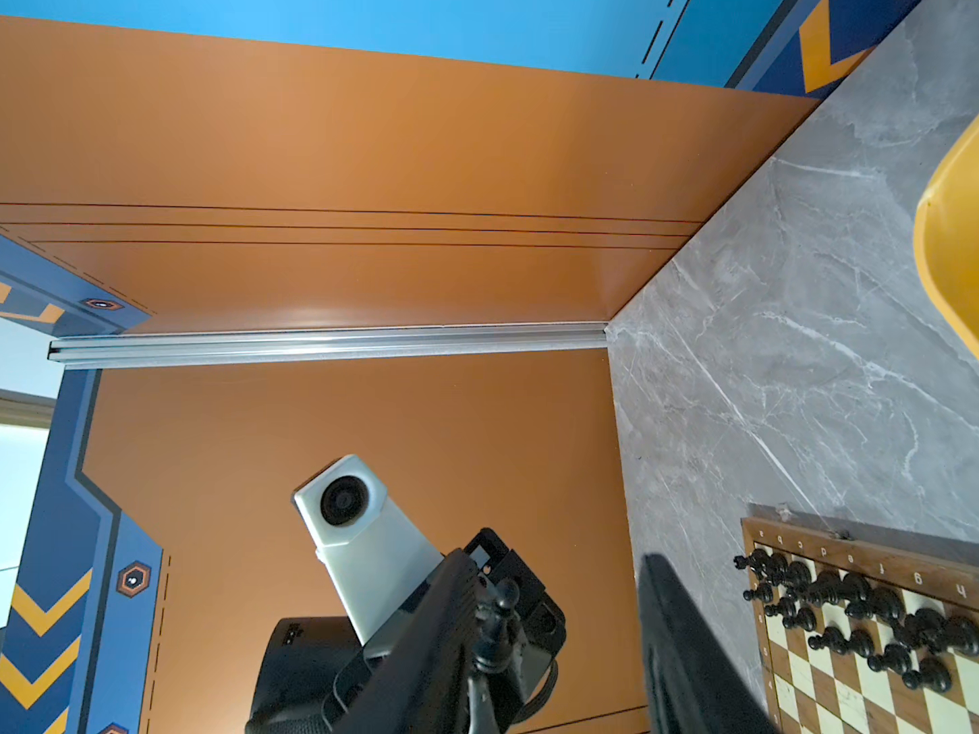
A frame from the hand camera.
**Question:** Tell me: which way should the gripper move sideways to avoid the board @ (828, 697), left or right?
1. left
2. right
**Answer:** 1

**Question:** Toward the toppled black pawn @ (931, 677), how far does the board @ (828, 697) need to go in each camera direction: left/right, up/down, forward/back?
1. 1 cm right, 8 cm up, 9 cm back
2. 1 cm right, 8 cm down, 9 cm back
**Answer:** 1

